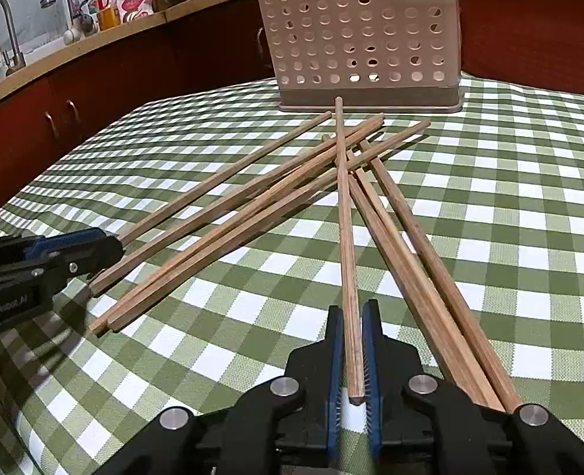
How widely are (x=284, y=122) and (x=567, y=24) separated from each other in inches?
20.44

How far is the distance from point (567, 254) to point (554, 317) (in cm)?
4.0

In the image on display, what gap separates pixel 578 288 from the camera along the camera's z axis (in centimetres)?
11.3

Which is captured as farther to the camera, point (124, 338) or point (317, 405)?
point (124, 338)

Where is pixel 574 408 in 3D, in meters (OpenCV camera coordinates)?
(0.087, 0.057, 0.078)

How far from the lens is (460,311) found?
118 millimetres

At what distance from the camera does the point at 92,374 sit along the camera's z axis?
0.14 meters

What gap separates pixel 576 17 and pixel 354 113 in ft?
1.56

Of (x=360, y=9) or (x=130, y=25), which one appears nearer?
(x=360, y=9)

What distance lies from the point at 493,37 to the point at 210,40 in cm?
66.6

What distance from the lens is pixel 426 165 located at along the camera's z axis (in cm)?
21.3

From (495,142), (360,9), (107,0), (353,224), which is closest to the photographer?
(353,224)

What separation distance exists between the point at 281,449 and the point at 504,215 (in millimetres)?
156

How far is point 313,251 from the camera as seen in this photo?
0.17 metres

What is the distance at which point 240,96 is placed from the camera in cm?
45.0

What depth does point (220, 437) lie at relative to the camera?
0.223 feet

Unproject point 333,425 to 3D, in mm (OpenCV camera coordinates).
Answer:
(8, 40, 69)

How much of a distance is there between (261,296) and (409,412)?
9.7 cm

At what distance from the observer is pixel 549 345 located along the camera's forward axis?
99mm

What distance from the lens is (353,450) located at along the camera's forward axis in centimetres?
9.6

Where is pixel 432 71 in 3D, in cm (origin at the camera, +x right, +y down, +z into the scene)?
(11.3, -14.0, 25.9)

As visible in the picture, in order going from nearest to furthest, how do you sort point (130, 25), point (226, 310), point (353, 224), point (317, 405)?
1. point (317, 405)
2. point (226, 310)
3. point (353, 224)
4. point (130, 25)

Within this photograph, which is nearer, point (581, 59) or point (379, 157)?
point (379, 157)
